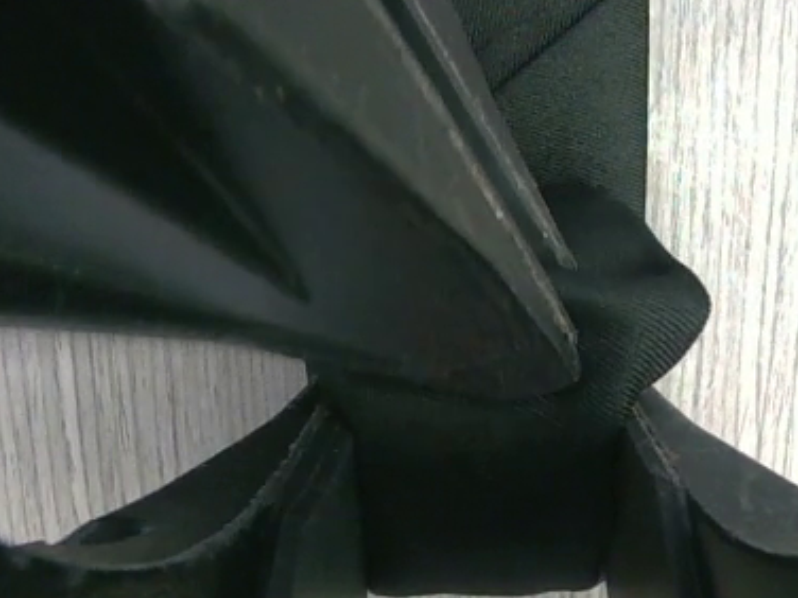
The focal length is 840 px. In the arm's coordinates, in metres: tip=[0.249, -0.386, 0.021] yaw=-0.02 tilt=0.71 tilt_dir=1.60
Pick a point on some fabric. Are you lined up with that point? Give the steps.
Fabric: at (487, 497)
Spot straight below the gripper: (486, 371)
Gap right in the image ≈ 0.002 m
Gap up in the image ≈ -0.010 m
Image right, in the arm's axes = (cos(yaw), sin(yaw)) = (cos(-0.02), sin(-0.02)) = (1.000, -0.020)
Image up, in the arm's axes = (-sin(yaw), cos(yaw)) = (0.020, 1.000)
Move = gap right × image right + gap up × image up = 0.002 × (1.000, -0.020) + (-0.010) × (0.020, 1.000) = (0.002, -0.010) m
Target = tip + move = (0.249, -0.386) + (0.002, -0.010) = (0.251, -0.396) m
Distance to move = √(0.002² + (-0.010)²) = 0.010 m
Lined up (within 0.02 m)? 0.010 < 0.02, so yes
